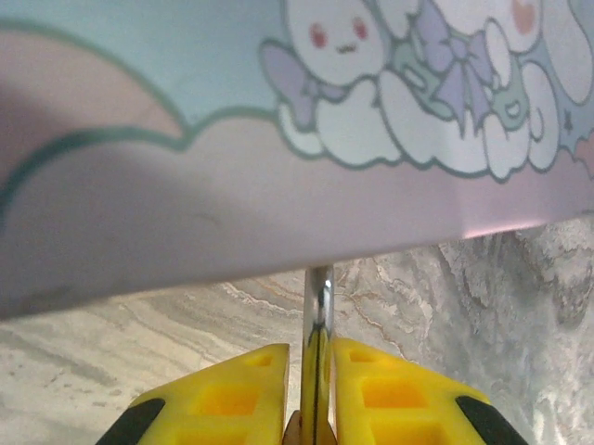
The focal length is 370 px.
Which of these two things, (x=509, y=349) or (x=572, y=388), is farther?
(x=572, y=388)

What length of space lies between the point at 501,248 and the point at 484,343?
6.1 cm

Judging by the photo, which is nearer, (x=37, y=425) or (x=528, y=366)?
(x=37, y=425)

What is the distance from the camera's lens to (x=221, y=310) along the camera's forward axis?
113 mm

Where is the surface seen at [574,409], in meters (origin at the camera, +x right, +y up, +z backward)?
(0.258, -0.176, -0.341)

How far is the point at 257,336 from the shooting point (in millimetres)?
121

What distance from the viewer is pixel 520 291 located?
0.25 metres

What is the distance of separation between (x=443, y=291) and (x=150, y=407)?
0.540ft

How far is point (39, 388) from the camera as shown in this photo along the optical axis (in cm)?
8.4

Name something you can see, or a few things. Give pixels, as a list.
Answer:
- pastel tin (278, 177)

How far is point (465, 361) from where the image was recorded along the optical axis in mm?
209

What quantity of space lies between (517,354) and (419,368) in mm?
232

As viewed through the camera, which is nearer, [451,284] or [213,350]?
[213,350]

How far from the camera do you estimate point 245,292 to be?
0.386ft

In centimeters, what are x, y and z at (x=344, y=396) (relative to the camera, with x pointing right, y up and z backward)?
(0.8, -3.0, -6.4)

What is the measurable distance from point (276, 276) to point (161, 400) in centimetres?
6.5

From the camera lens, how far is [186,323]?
106 millimetres

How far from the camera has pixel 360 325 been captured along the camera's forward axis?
0.500 feet
